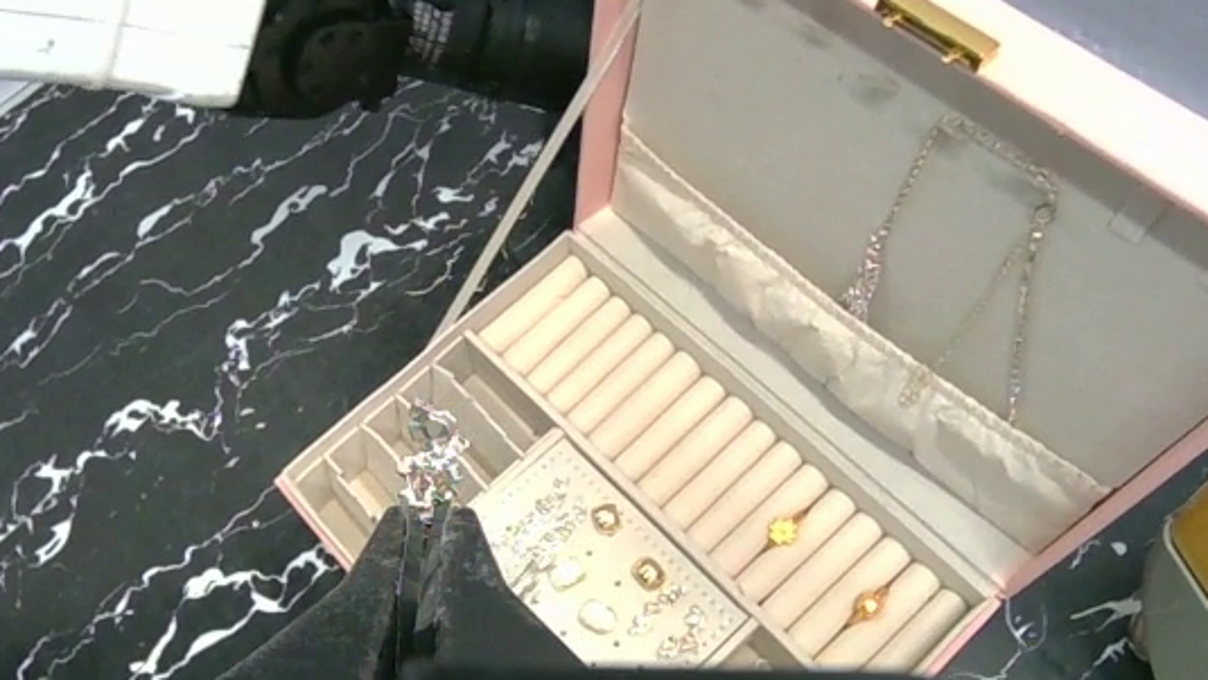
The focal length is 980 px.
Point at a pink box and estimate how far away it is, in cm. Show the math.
Pixel: (967, 256)
Edges: (727, 592), (1042, 25)
Size in the image = √((1042 - 727)² + (592 - 25)²) = 649 px
True size ≈ 21.5 cm
Depth = focal length × true size / size in the image = 980 × 21.5 / 649 = 32.5 cm
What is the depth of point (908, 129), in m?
0.286
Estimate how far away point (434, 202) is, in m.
0.549
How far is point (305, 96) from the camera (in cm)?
38.1
